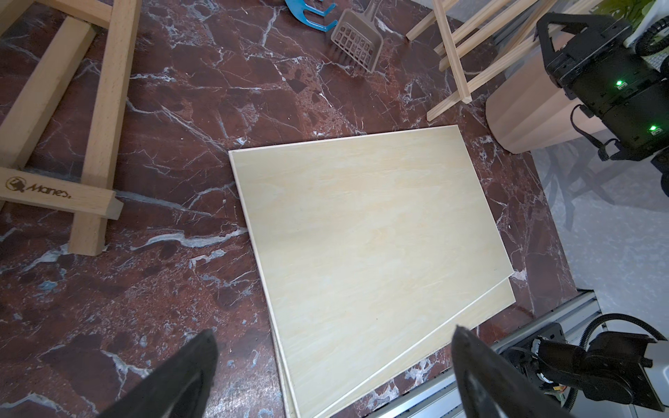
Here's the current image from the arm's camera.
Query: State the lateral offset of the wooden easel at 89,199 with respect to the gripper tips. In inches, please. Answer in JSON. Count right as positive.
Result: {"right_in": -7.8}
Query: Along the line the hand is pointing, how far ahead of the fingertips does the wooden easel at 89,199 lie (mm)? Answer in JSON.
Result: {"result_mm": 111}
